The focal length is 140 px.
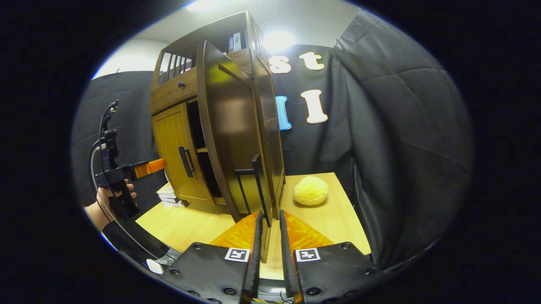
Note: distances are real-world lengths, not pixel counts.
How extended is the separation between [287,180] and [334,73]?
103.7cm

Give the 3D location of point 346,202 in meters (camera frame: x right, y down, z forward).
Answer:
(0.363, 0.260, 0.549)

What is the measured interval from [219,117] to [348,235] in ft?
1.81

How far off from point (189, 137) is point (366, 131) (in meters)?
1.00

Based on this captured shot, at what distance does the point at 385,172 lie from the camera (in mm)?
640

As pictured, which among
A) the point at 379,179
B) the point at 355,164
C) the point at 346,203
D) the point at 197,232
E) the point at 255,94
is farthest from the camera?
the point at 355,164

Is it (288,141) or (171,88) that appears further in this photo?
(288,141)

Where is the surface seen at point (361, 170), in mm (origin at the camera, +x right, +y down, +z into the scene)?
(656, 128, 837)

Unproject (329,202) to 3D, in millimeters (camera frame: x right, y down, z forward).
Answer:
(281, 261, 588)

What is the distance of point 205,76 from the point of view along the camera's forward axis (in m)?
0.10

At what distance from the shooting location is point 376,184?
71.2cm

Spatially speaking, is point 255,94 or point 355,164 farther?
point 355,164

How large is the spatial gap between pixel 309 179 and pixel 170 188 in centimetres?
82.2

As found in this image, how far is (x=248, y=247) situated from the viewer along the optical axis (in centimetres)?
7.4

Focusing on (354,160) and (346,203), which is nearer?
(346,203)

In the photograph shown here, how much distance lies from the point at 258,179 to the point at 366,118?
90.7 centimetres

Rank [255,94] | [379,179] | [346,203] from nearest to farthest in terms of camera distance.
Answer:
[255,94]
[346,203]
[379,179]

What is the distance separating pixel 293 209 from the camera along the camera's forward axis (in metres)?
0.59

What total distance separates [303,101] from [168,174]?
104.5cm

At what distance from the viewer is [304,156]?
105.6 centimetres

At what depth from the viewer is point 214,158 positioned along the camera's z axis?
133 mm

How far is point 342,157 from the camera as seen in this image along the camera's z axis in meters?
0.97

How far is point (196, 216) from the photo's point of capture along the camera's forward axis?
1.851 feet
